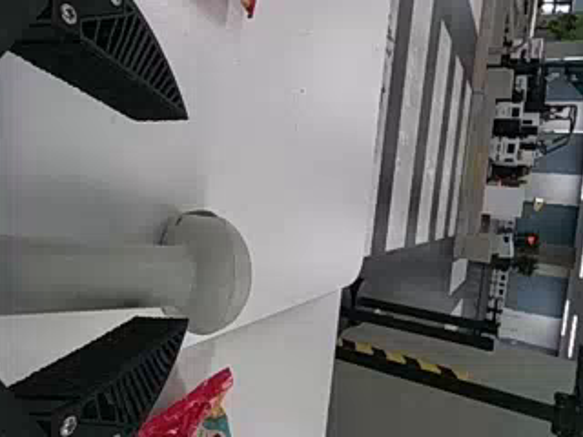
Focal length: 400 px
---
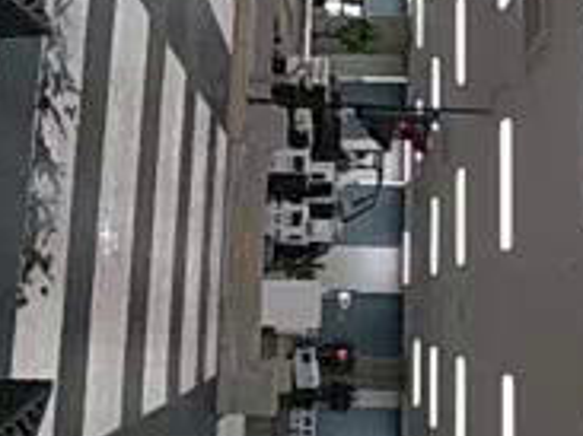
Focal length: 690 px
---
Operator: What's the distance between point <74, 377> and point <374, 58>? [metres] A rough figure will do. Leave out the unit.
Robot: 10.1
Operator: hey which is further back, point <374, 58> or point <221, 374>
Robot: point <374, 58>
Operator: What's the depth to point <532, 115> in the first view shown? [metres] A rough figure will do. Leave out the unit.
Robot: 8.4
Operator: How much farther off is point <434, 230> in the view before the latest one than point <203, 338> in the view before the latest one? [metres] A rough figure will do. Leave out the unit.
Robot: 4.3
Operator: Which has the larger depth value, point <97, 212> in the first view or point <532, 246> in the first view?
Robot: point <532, 246> in the first view
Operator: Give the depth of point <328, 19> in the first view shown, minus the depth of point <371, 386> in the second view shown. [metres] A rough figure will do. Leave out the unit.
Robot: -13.8
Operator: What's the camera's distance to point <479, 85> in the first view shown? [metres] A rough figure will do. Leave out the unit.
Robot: 5.8
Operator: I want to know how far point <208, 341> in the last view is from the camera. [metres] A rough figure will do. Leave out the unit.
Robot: 6.0
